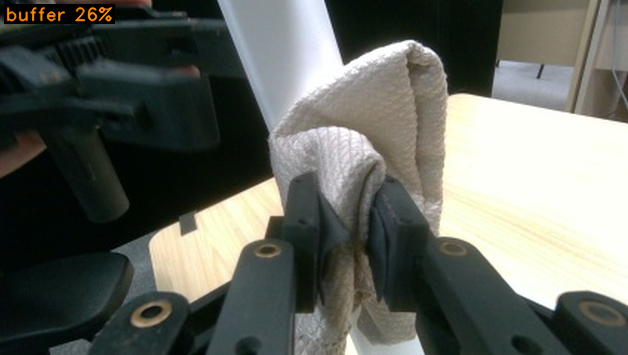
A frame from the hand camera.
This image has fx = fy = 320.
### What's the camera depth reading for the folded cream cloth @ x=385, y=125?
9.5 cm

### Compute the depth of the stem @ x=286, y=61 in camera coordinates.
10.3 cm

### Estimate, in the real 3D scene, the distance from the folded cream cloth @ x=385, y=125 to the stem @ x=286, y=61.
3.8 cm

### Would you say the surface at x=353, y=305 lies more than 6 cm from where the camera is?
yes

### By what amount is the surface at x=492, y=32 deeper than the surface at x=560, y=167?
92.9 cm

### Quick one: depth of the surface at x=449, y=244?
7.1 cm

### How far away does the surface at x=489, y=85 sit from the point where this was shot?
141.4 cm

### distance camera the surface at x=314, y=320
8.9 cm

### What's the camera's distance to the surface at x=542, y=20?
140.7 cm

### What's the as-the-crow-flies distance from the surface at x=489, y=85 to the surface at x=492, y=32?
21.7 cm

